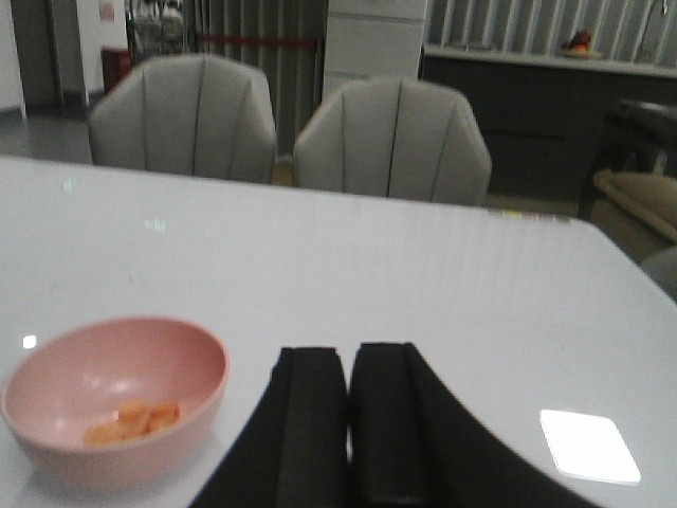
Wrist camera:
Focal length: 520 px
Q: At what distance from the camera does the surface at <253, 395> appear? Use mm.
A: 413 mm or so.
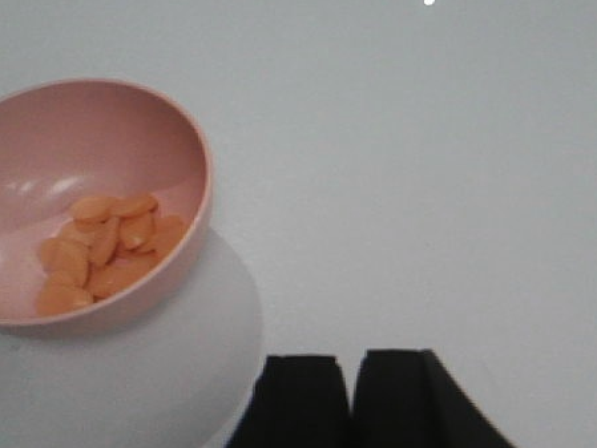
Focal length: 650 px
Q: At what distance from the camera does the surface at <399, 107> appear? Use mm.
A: 393 mm or so.
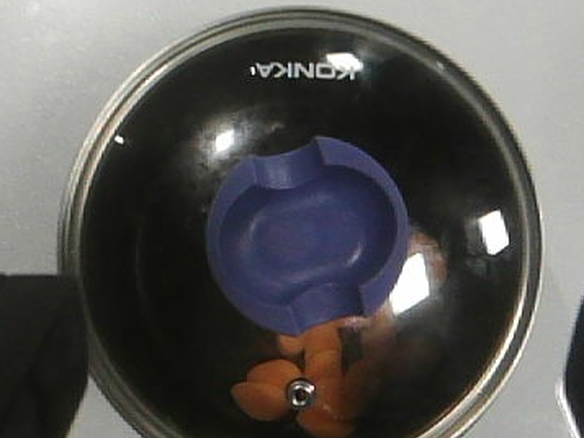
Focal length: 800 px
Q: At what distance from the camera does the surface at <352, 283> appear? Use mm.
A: 249 mm or so.
